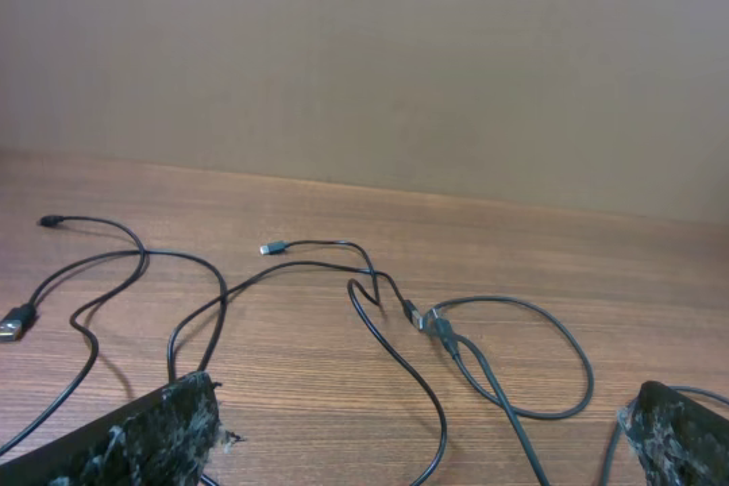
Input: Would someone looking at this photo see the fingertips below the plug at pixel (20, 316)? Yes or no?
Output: Yes.
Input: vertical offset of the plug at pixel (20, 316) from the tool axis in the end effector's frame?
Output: Down 11.1 centimeters.
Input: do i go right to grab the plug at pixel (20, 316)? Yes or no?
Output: No.
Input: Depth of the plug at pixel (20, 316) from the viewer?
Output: 31.2 centimeters.
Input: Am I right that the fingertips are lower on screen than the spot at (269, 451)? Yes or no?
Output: No.
